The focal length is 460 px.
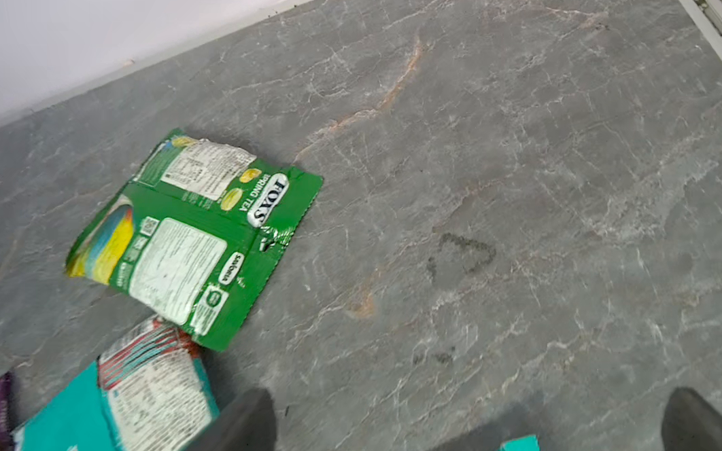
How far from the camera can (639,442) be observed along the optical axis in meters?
0.248

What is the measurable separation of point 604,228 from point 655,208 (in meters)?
0.037

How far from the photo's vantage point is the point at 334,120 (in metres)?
0.405

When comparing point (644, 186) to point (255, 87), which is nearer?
point (644, 186)

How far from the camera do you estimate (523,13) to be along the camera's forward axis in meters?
0.364

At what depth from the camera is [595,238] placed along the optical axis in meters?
0.287

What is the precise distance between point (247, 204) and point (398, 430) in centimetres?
18.8

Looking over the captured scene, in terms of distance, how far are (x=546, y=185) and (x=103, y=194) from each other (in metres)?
0.394

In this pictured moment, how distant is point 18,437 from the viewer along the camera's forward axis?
386 mm

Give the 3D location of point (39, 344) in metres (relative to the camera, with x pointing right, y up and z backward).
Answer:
(-0.242, -0.081, -0.445)

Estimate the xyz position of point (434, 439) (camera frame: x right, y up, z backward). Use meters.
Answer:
(0.048, -0.120, -0.296)

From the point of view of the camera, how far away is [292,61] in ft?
1.469

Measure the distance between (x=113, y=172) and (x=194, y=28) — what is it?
157 millimetres

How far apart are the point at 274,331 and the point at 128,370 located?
0.090m

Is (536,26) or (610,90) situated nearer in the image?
(610,90)

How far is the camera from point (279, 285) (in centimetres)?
37.4

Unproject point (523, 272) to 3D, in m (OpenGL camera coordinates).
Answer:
(0.111, -0.030, -0.301)

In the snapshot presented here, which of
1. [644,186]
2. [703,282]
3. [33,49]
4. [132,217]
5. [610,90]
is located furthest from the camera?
[33,49]

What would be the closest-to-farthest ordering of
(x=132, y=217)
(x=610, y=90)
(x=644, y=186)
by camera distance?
1. (x=644, y=186)
2. (x=610, y=90)
3. (x=132, y=217)

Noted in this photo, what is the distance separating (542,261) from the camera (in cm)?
29.8

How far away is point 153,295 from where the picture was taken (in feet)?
1.229

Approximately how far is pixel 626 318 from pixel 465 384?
4.26 inches

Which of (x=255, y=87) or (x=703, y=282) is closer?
(x=703, y=282)
